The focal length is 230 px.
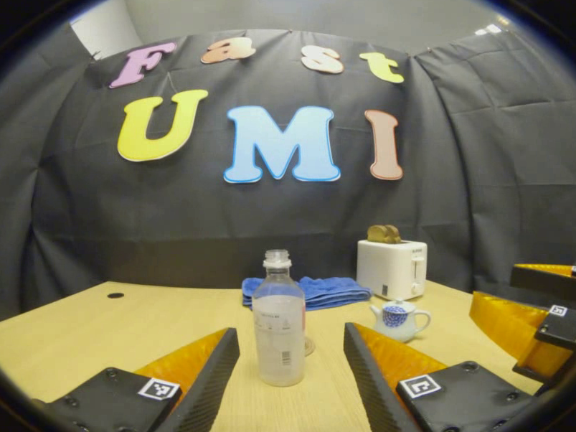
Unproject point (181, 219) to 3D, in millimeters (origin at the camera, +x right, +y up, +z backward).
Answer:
(-340, -7, -681)

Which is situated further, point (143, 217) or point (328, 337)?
point (143, 217)

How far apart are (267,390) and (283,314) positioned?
0.425 ft

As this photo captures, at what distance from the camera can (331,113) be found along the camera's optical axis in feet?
2.463

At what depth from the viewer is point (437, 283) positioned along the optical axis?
66.1 cm

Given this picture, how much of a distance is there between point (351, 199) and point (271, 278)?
557 mm

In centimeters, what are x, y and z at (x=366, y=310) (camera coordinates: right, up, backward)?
(18.9, -25.1, -47.9)

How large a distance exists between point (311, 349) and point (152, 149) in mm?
827

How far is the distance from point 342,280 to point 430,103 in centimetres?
95.6

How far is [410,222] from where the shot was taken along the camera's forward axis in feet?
2.337

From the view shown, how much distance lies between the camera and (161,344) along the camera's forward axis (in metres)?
0.298

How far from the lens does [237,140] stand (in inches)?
28.06

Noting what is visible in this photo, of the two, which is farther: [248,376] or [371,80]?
[371,80]

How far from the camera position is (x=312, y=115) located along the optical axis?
0.743 m

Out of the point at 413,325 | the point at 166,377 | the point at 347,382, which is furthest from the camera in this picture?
the point at 413,325

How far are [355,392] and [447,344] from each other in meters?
0.193

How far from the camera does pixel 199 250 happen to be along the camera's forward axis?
68.0cm

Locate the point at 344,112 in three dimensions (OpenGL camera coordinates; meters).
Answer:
(0.210, 0.442, -0.759)

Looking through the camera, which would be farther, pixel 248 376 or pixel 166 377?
pixel 248 376

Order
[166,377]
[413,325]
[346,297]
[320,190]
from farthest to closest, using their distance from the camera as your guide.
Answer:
[320,190] > [346,297] > [413,325] > [166,377]

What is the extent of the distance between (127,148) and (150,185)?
22.5 centimetres

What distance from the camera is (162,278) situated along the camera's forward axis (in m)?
0.664

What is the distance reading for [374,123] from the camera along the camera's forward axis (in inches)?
29.67
